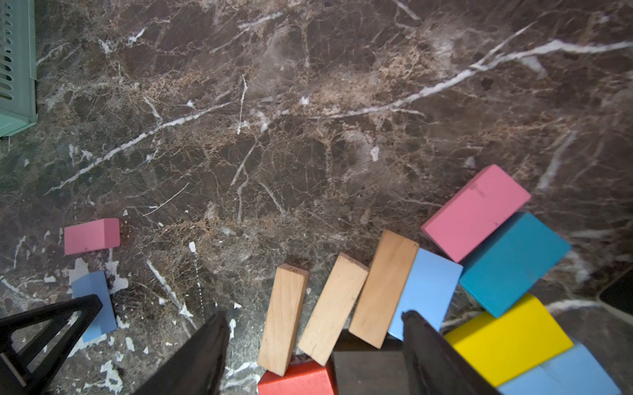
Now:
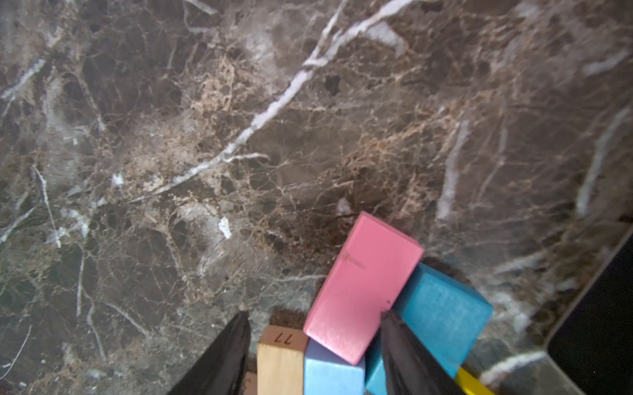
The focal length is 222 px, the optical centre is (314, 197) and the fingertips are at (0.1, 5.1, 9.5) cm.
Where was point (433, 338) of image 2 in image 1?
[520, 258]
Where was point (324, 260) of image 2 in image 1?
[443, 195]
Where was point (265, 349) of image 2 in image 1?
[390, 234]
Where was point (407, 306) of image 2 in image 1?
[505, 234]
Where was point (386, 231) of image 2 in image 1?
[508, 178]
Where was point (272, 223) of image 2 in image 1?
[412, 159]
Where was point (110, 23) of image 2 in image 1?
[340, 4]
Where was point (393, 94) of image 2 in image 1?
[528, 100]
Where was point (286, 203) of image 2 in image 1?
[428, 149]
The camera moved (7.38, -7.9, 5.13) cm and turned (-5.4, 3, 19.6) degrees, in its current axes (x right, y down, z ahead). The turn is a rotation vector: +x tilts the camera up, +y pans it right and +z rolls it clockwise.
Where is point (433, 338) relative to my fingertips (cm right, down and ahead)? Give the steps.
Match in image 1: (520, 258)
Lens distortion: small
With the camera's turn undone = (520, 258) rotated by (5.4, -3, -19.6) degrees = (503, 168)
Parallax in y = 168 − 338 = -170 px
Pixels from centre = 168 − 197 = -29 px
Depth = (focal length × move down − pixels from centre × move ahead) / parallax = (222 × (-7.9) − (-29) × 5.13) / (-170) = (-1753.8 − (-148.77)) / (-170) = -1605.03 / (-170) = 9.4 cm
Right of the camera ≈ 5.1 cm
Down from the camera ≈ 5.6 cm
From the fingertips = (right, down, depth) − fingertips = (5.1, 5.6, 9.4) − (0.1, 5.1, 9.5) = (5.0, 0.5, -0.1) cm
Between the fingers? no
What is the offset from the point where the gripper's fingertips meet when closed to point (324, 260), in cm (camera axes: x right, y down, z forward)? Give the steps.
Match in image 1: (443, 195)
Lens distortion: small
With the camera's turn undone = (443, 195) rotated by (5.4, -3, -19.6) degrees = (418, 134)
Parallax in y = 134 − 260 = -126 px
Pixels from centre = 134 − 197 = -63 px
Depth = (focal length × move down − pixels from centre × move ahead) / parallax = (222 × (-7.9) − (-63) × 5.13) / (-126) = (-1753.8 − (-323.19)) / (-126) = -1430.61 / (-126) = 11.4 cm
Right of the camera ≈ 0.5 cm
Down from the camera ≈ 3.0 cm
From the fingertips = (right, down, depth) − fingertips = (0.5, 3.0, 11.4) − (0.1, 5.1, 9.5) = (0.4, -2.1, 1.9) cm
Between the fingers? no
